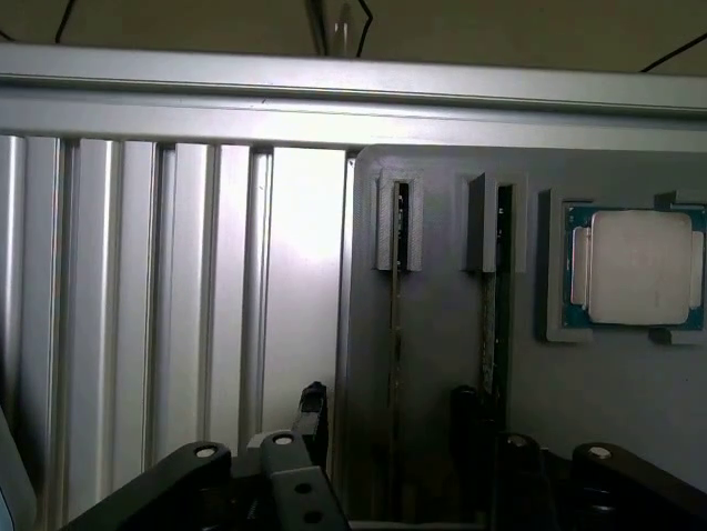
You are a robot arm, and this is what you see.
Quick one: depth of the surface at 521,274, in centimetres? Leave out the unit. 17.0
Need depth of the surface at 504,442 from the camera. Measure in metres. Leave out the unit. 0.102
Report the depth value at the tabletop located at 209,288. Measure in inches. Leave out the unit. 7.1
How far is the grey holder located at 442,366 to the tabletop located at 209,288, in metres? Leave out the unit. 0.099
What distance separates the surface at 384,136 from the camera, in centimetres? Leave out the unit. 17.8
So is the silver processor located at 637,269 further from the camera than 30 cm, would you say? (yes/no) No.
